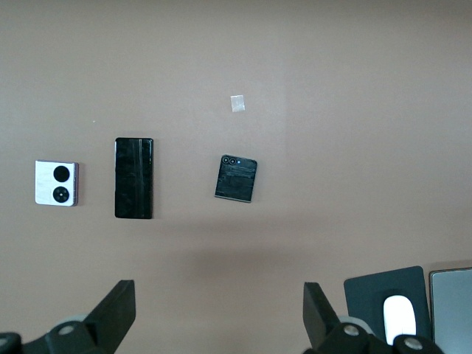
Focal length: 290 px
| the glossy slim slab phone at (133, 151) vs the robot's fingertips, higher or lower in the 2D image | higher |
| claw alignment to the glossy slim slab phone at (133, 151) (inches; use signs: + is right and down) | [-7, -3] |
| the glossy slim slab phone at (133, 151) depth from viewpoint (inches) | 21 |
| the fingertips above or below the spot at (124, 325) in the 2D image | above |
